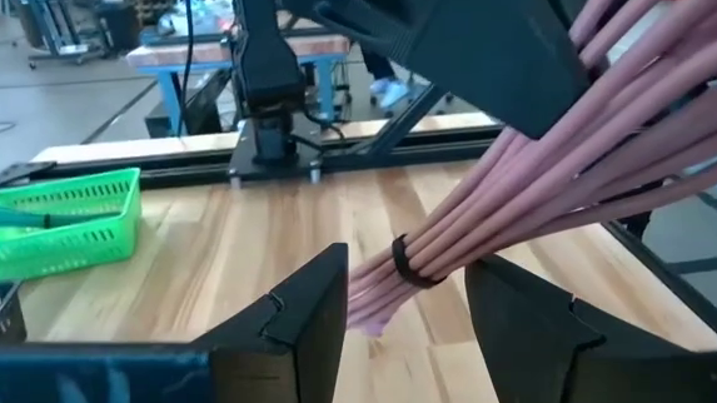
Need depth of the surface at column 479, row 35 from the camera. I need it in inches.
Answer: 2.9 in
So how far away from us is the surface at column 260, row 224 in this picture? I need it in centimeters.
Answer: 47.8 cm
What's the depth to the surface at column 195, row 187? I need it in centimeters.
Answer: 56.6 cm
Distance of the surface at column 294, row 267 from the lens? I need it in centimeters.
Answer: 40.9 cm
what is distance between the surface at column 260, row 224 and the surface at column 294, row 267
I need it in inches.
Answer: 3.7 in
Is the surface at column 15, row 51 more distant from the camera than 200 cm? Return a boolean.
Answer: True
